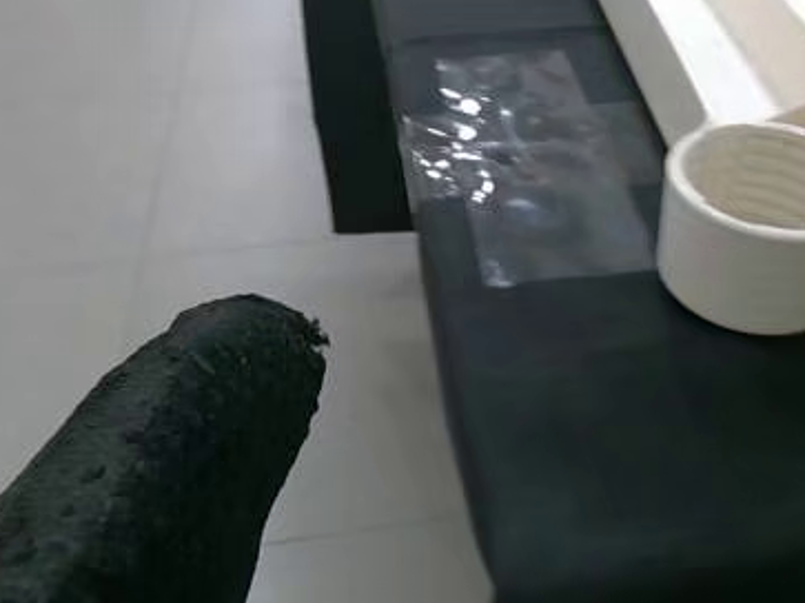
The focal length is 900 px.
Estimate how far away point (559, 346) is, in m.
0.245
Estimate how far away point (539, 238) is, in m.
0.286
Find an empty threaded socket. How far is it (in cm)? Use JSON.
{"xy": [766, 180], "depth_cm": 25.9}
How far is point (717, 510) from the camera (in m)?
0.202
